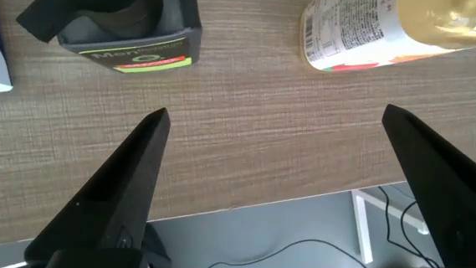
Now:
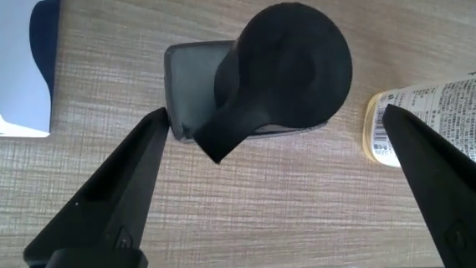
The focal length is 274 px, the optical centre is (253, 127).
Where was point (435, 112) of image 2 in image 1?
[337, 5]
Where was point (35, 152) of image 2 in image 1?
[7, 105]
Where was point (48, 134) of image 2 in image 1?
[11, 87]
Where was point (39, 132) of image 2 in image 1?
[2, 86]
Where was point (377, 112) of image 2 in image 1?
[305, 21]
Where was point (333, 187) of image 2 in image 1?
[278, 99]
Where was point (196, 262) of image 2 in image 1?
[164, 177]
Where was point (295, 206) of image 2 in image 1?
[244, 121]
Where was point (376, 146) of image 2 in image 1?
[308, 54]
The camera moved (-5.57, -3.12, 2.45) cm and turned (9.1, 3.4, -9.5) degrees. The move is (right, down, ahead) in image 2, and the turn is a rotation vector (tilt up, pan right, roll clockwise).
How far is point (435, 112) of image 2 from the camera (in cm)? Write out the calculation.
Same point in image 1: (337, 5)
Lens distortion: small
Corrected for the turn = (337, 5) rotated by (-9.1, -3.4, 9.5) degrees = (330, 68)
Disparity in x = 330 - 435 = -105 px
Pixels from centre = 330 - 253 = 77 px
Depth = (focal length * move right - pixels from centre * move ahead) / disparity = (274 * (-5.57) - 77 * 2.45) / (-105) = (-1526.18 - 188.65) / (-105) = -1714.83 / (-105) = 16.3 cm
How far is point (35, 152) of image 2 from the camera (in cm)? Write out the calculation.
Same point in image 1: (7, 105)
Lens distortion: small
Corrected for the turn = (7, 105) rotated by (-9.1, -3.4, 9.5) degrees = (-17, 105)
Disparity in x = -17 - 35 = -52 px
Pixels from centre = -17 - 253 = -270 px
Depth = (focal length * move right - pixels from centre * move ahead) / disparity = (274 * (-5.57) - (-270) * 2.45) / (-52) = (-1526.18 - (-661.5)) / (-52) = -864.68 / (-52) = 16.6 cm
